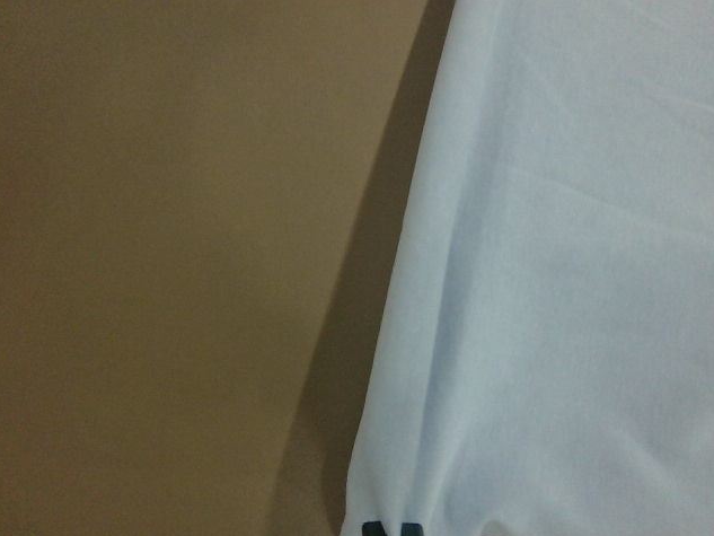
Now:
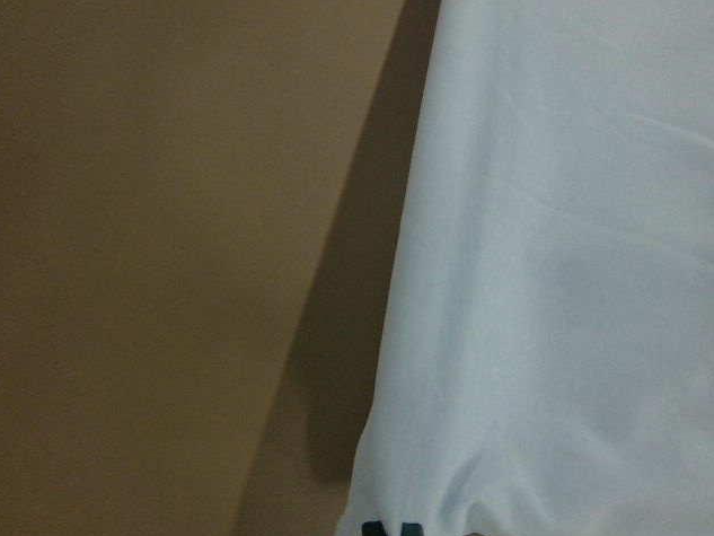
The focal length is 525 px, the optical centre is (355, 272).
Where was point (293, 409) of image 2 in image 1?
[314, 433]
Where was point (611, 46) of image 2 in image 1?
[661, 26]
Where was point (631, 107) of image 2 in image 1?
[684, 93]
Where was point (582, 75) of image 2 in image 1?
[629, 58]
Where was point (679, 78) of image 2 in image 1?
out of view
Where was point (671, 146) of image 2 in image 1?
out of view
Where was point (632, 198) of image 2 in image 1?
[687, 194]
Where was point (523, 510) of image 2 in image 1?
out of view
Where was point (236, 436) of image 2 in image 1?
[250, 464]
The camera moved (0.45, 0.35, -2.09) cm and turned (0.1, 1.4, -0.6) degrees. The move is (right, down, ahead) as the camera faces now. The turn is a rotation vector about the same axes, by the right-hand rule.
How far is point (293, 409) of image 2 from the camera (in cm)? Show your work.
Same point in image 1: (314, 433)
Lens distortion: small
With the camera's turn undone = (314, 433) rotated by (-0.1, -1.4, 0.6) degrees = (299, 434)
Shift in y = 434 - 409 = 25 px
Pixels from centre = 434 - 272 = 162 px
Depth = (focal length · move down - pixels from centre · move ahead) / shift = (525 · 0.35 - 162 · (-2.09)) / 25 = (183.75 - (-338.58)) / 25 = 522.33 / 25 = 20.9 cm
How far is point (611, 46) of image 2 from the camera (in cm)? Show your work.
Same point in image 1: (661, 26)
Lens distortion: small
With the camera's turn undone = (661, 26) rotated by (-0.1, -1.4, 0.6) degrees = (646, 34)
Shift in x = 646 - 611 = 35 px
Pixels from centre = 646 - 355 = 291 px
Depth = (focal length · move right - pixels from centre · move ahead) / shift = (525 · 0.45 - 291 · (-2.09)) / 35 = (236.25 - (-608.19)) / 35 = 844.44 / 35 = 24.1 cm
